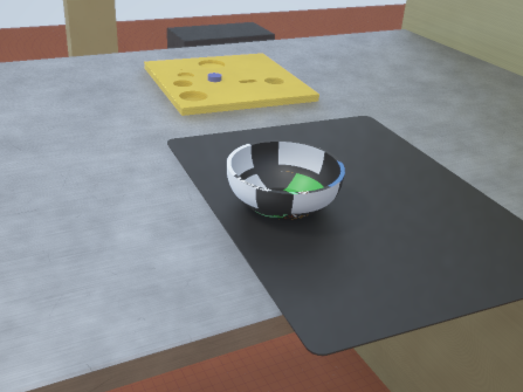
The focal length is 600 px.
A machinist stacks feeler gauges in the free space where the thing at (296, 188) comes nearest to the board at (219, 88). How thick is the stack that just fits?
20.9 cm.

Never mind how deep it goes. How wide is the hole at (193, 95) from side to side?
4.2 cm.

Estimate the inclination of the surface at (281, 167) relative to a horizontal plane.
54°.

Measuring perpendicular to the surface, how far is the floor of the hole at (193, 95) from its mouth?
1.0 cm.

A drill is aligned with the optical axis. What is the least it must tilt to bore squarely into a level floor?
60°.

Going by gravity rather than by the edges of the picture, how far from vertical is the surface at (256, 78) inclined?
89°.

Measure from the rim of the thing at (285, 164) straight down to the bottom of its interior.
4.4 cm.

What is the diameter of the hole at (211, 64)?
4.6 cm.

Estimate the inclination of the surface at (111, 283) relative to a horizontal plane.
0°.

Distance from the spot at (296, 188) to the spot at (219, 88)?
30.9 cm.

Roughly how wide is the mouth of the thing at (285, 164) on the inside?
11.3 cm.

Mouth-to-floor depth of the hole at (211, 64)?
0.7 cm.

